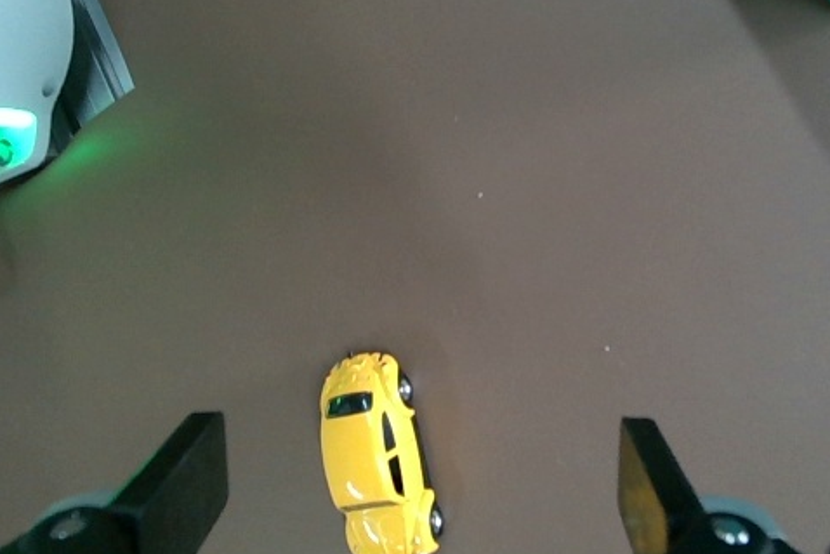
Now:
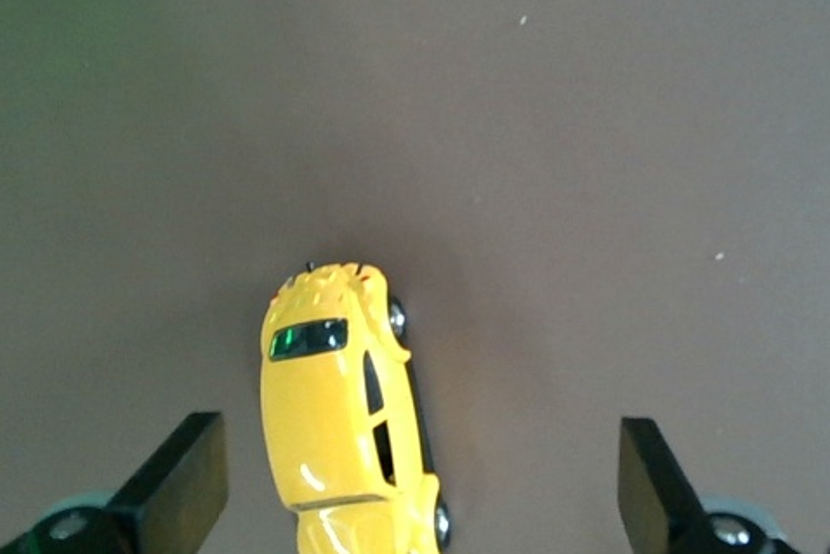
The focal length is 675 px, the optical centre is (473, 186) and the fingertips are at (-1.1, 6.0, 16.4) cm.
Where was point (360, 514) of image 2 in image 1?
[383, 514]
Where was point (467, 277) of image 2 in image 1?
[450, 361]
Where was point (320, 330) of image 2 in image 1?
[356, 399]
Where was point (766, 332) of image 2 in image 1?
[639, 398]
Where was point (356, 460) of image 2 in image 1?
[379, 480]
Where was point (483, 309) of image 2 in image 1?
[461, 382]
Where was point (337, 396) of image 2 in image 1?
[367, 440]
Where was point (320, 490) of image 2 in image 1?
[359, 498]
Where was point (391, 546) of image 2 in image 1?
[403, 534]
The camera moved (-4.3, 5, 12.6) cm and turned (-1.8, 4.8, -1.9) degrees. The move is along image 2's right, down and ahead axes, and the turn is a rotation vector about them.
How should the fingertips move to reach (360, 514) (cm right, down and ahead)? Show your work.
In image 1: (383, 514)
Lens distortion: small
Corrected for the turn = (383, 514) rotated by (1.8, -4.8, 1.9) degrees = (316, 489)
Shift in x = 316 - 360 = -44 px
Pixels from centre = 316 - 473 = -157 px
Depth = (focal length · move right - pixels from centre · move ahead) / shift = (675 · (-4.3) - (-157) · 12.6) / (-44) = (-2902.5 - (-1978.2)) / (-44) = -924.3 / (-44) = 21.0 cm
Right of the camera = (x - centre x) · depth / focal length = (360 - 473) · 21.0 / 675 = -3.5 cm
Down from the camera = (y - centre y) · depth / focal length = (514 - 186) · 21.0 / 675 = 10.2 cm
From the fingertips = (right, down, depth) - fingertips = (-3.5, 10.2, 21.0) - (-1.1, 6.0, 16.4) = (-2.4, 4.2, 4.6) cm
If I closed now, would that point be between the fingertips? no
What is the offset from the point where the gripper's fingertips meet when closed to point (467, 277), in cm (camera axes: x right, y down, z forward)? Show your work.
In image 1: (450, 361)
Lens distortion: small
Corrected for the turn = (450, 361) rotated by (1.8, -4.8, 1.9) degrees = (388, 338)
Shift in x = 388 - 467 = -79 px
Pixels from centre = 388 - 473 = -85 px
Depth = (focal length · move right - pixels from centre · move ahead) / shift = (675 · (-4.3) - (-85) · 12.6) / (-79) = (-2902.5 - (-1071)) / (-79) = -1831.5 / (-79) = 23.2 cm
Right of the camera = (x - centre x) · depth / focal length = (467 - 473) · 23.2 / 675 = -0.2 cm
Down from the camera = (y - centre y) · depth / focal length = (277 - 186) · 23.2 / 675 = 3.1 cm
From the fingertips = (right, down, depth) - fingertips = (-0.2, 3.1, 23.2) - (-1.1, 6.0, 16.4) = (0.9, -2.9, 6.8) cm
If I closed now, would that point be between the fingertips? no
